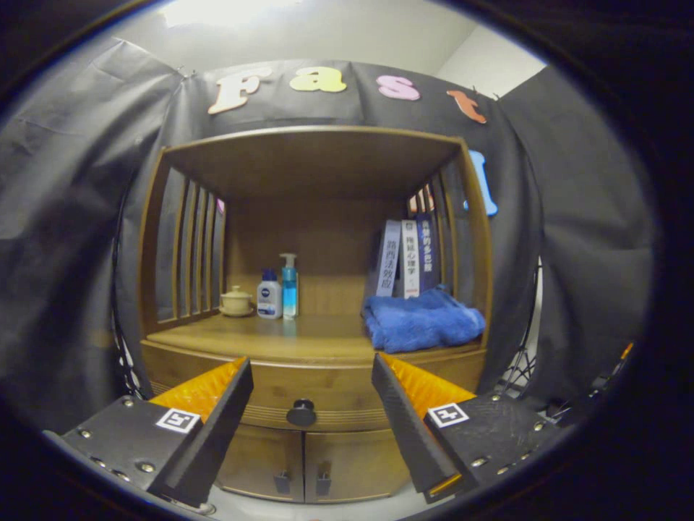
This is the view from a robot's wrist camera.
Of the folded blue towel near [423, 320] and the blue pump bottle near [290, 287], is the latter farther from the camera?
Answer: Yes.
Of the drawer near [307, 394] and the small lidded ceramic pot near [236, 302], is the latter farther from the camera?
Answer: Yes.
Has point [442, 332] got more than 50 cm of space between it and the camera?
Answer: No.
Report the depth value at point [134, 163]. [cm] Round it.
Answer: 52
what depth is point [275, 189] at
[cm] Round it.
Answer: 57
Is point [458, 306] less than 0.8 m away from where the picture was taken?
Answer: Yes.
